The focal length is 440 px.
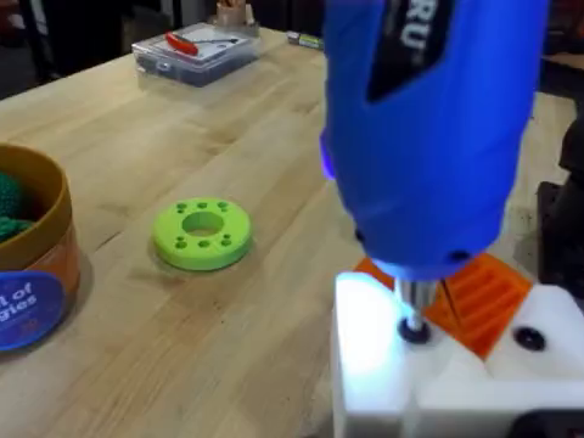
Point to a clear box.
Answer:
(200, 72)

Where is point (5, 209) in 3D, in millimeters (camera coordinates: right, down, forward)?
(-204, -6, 327)

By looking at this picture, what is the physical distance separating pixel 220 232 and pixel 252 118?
0.286m

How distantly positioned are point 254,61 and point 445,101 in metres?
0.821

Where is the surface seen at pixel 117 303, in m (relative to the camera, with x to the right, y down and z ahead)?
(-0.137, 0.067, 0.356)

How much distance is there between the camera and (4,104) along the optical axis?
613 mm

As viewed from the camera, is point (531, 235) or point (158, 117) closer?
point (531, 235)

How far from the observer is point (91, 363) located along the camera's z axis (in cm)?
31.3

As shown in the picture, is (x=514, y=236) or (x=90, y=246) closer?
(x=90, y=246)

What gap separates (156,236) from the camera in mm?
394

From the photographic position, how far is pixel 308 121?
2.149 feet

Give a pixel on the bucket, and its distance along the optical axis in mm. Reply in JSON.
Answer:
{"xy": [3, 274], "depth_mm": 266}

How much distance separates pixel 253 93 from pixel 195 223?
0.359 metres

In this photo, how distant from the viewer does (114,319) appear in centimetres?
34.3

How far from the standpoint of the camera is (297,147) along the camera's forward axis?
58.7 centimetres

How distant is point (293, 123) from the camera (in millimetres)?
643

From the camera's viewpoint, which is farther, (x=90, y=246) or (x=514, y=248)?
(x=514, y=248)

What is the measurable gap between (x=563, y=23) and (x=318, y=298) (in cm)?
212.2

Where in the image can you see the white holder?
(382, 353)

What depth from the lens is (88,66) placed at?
8.113 ft
